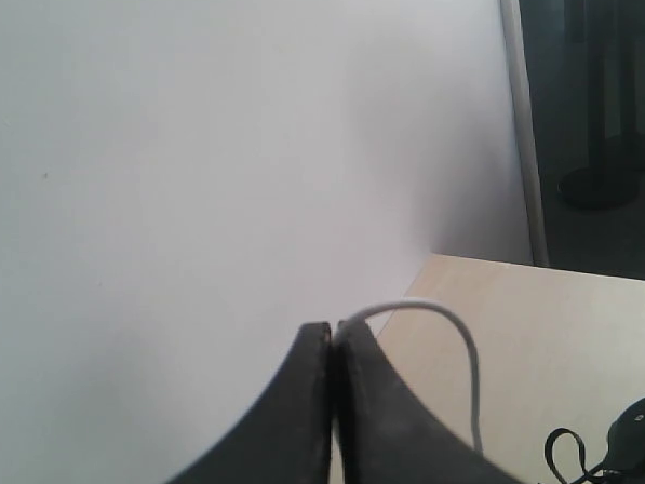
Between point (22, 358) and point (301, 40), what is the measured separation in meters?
0.463

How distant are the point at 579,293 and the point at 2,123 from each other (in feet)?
2.783

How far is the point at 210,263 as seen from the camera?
59.1 centimetres

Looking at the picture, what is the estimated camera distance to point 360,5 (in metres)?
0.749

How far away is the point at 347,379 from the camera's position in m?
0.093

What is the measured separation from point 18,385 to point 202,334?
7.56 inches

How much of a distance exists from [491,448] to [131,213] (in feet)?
1.781

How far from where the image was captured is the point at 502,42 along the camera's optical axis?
1.237 metres

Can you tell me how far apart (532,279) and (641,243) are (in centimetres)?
148.3

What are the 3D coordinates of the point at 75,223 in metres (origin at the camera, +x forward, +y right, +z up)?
(0.459, -0.211, 0.016)

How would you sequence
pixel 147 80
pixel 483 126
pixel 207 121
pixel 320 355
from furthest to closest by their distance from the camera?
pixel 483 126 > pixel 207 121 > pixel 147 80 > pixel 320 355

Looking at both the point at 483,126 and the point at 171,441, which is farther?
the point at 483,126

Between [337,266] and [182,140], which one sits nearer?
[182,140]

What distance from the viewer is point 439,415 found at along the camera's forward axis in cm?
77.6

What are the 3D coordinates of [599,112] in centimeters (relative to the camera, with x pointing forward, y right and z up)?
(228.8, 119.7, 55.9)

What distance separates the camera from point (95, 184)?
46.8 cm

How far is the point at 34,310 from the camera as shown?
0.443 m

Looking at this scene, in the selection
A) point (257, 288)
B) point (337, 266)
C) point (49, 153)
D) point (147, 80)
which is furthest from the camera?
point (337, 266)

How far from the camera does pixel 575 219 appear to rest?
2.355 metres

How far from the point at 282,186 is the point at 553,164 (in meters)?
2.306

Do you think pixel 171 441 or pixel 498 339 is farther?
pixel 498 339

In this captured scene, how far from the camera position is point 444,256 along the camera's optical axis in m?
1.073

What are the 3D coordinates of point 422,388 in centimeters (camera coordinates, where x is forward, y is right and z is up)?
(82.3, 15.3, -22.3)
